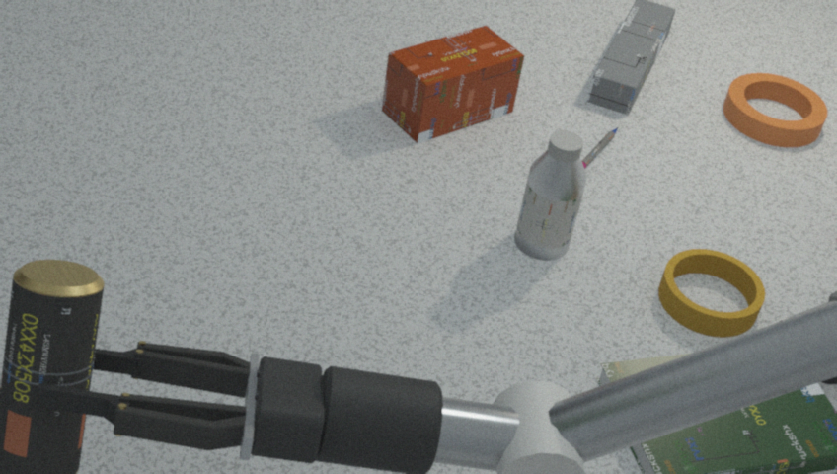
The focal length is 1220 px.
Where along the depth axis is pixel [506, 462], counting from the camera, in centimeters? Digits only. 76.7
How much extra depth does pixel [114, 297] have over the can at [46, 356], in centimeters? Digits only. 30.1
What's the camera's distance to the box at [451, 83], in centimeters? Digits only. 121.5
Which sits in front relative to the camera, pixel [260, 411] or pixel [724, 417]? pixel [260, 411]
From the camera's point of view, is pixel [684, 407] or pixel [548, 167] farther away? pixel [548, 167]
